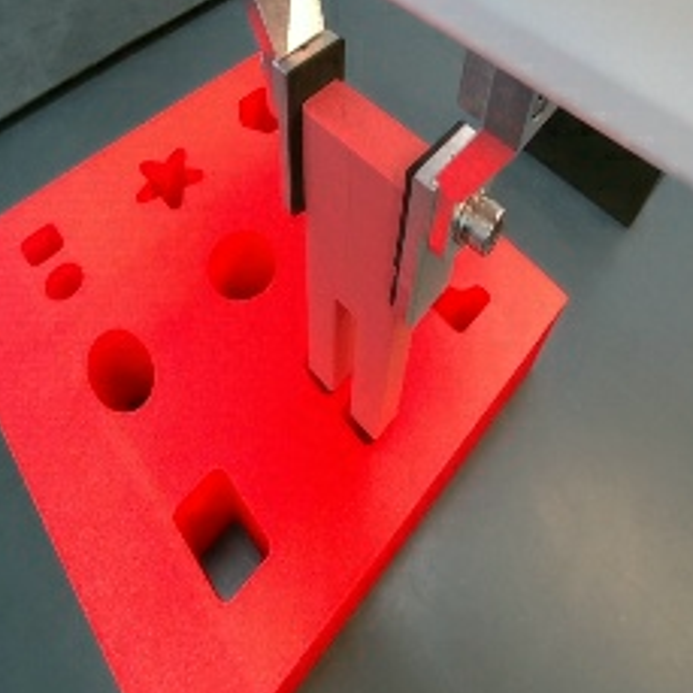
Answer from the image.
point <77, 37> vs point <664, 110> nearer camera: point <664, 110>
sensor-to-point <555, 361> distance: 28 cm
point <543, 62> z-depth: 7 cm
